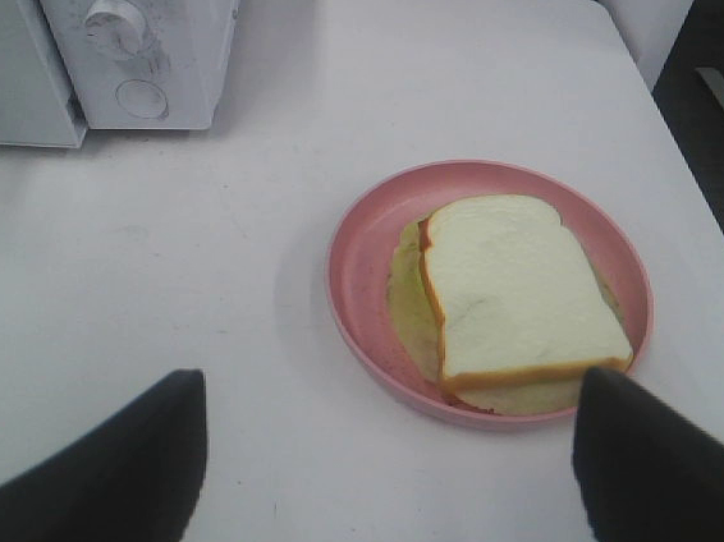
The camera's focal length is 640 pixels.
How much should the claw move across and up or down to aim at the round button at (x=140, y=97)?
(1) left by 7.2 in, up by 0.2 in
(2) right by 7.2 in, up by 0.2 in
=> (1)
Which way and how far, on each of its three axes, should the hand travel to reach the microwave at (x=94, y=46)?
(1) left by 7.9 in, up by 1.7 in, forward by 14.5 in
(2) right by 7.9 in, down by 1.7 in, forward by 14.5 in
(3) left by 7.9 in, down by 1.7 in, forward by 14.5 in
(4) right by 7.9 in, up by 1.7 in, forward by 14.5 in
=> (1)
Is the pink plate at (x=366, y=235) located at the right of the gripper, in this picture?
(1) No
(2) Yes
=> (1)
